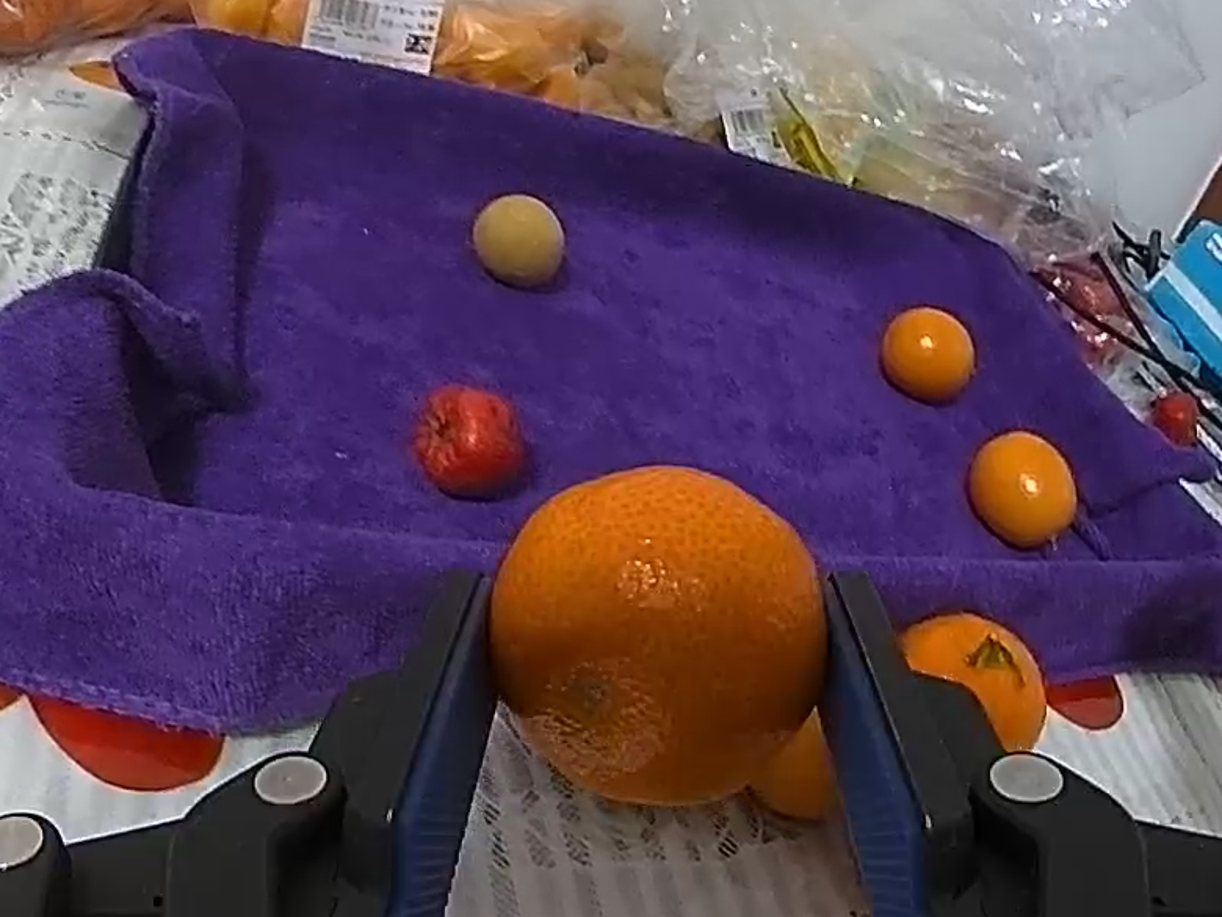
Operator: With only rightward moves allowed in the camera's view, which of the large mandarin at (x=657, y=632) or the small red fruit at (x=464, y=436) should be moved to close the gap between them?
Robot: the small red fruit
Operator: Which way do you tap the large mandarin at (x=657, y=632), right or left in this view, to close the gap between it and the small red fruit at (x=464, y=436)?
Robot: left
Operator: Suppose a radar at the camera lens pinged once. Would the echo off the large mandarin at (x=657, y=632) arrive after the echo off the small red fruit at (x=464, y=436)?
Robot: no
